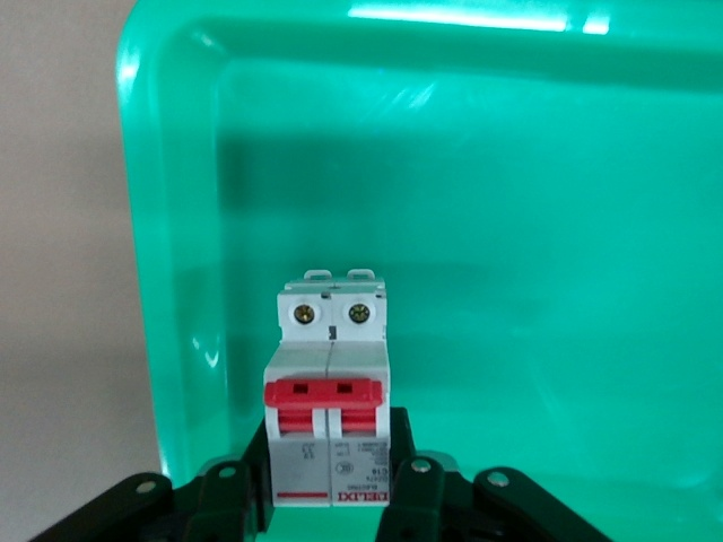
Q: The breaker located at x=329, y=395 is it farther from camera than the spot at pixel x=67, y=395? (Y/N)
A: N
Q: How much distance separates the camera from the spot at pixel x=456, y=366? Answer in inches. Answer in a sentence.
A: The camera sees the spot at pixel x=456, y=366 at a depth of 8.5 in.
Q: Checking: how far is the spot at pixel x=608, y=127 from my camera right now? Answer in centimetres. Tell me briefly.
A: The spot at pixel x=608, y=127 sits 17.3 cm from the camera.
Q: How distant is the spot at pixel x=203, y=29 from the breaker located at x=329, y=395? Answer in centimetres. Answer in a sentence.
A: The straight-line distance between the breaker located at x=329, y=395 and the spot at pixel x=203, y=29 is 12.9 cm.
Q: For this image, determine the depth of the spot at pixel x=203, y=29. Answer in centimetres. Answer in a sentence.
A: The camera sees the spot at pixel x=203, y=29 at a depth of 14.8 cm.
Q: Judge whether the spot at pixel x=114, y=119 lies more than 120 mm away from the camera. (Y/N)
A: Y
